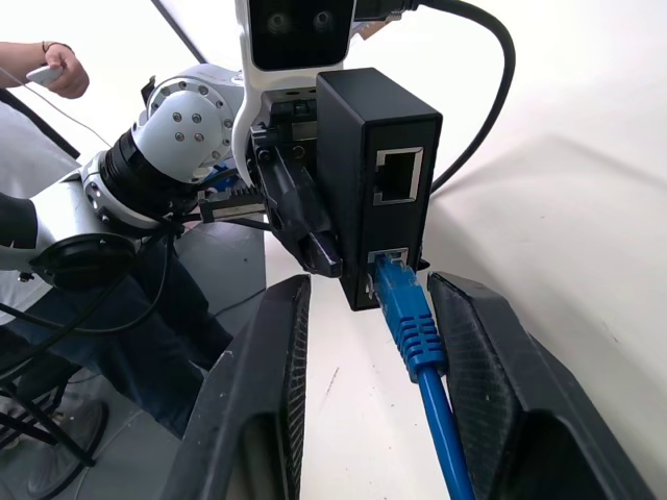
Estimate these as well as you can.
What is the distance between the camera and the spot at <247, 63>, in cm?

15.5 cm.

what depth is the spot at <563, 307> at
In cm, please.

18.4 cm.

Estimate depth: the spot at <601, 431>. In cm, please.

5.6 cm.

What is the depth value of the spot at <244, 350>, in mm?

67 mm.

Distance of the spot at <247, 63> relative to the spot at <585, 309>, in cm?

17.4 cm.

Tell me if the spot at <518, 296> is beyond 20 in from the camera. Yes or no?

No.

